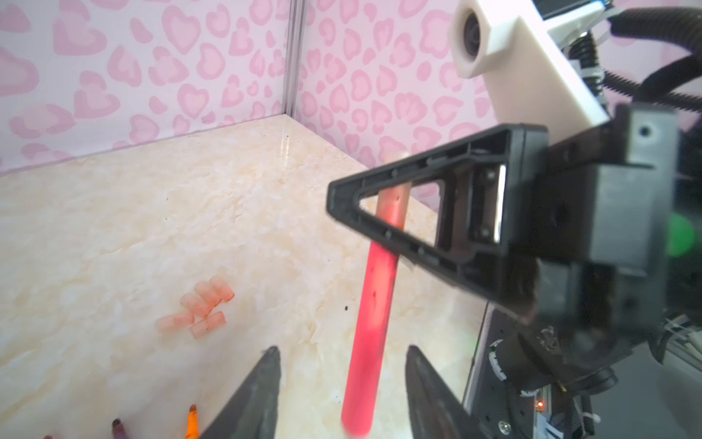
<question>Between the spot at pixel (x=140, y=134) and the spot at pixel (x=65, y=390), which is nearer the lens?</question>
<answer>the spot at pixel (x=65, y=390)</answer>
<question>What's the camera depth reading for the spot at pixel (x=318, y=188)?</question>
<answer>22.1 in</answer>
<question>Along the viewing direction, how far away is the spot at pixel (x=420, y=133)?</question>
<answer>24.5 in</answer>
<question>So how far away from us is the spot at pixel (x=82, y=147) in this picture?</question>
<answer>18.3 in</answer>
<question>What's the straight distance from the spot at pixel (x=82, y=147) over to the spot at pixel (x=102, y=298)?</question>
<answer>13.4 in</answer>
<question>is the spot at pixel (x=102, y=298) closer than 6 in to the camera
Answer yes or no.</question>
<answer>no</answer>
